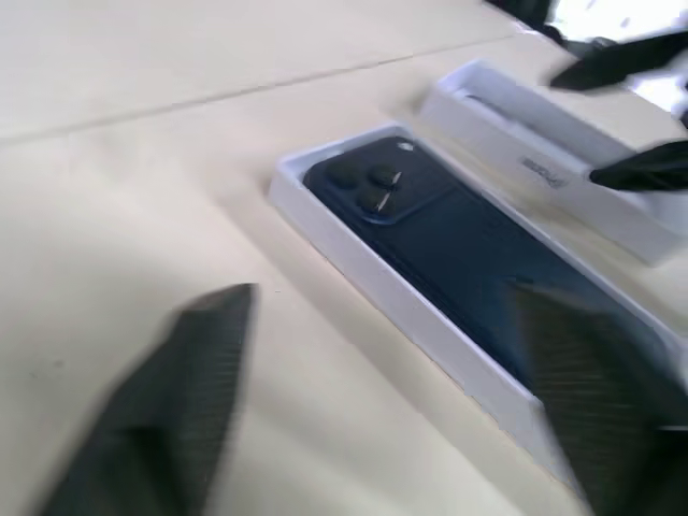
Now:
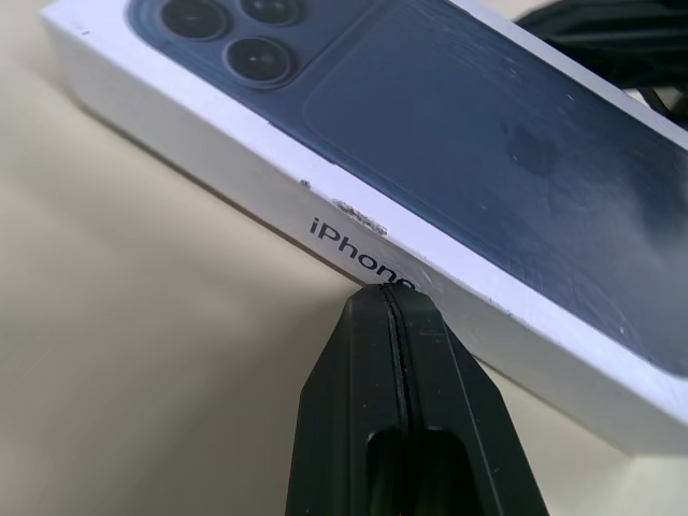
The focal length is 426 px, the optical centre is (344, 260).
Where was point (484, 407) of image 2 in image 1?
on the gripper
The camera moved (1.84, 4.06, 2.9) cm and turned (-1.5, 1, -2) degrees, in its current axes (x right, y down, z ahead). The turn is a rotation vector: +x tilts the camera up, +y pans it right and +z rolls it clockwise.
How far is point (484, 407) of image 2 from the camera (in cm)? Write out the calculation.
Match in image 1: it moves with the camera, so can't triangulate
Depth by eye ≈ 6.1 cm
